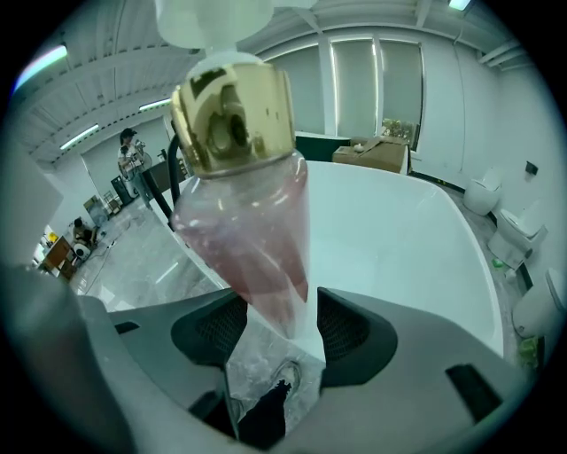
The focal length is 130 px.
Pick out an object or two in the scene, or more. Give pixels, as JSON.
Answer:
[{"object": "bottle", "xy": [252, 222]}]

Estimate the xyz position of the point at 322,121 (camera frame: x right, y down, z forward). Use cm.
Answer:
(81.6, -213.6, 231.3)

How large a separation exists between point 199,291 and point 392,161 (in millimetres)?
1949

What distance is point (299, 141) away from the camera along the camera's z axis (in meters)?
2.119

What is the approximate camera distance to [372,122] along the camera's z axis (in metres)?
1.851

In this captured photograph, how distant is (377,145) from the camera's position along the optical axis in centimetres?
105.4

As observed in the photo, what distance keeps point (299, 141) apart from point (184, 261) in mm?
2392

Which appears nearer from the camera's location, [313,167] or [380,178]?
[380,178]

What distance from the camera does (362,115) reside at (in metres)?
1.868

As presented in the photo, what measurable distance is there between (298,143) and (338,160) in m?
1.161

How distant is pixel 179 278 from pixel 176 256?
0.281m

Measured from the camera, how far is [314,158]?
2251 mm

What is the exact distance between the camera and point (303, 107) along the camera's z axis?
231.5 cm

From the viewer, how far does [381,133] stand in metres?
1.862

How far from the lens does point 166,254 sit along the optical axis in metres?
1.035

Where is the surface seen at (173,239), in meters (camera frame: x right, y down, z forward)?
(-1.200, 0.174, 1.205)
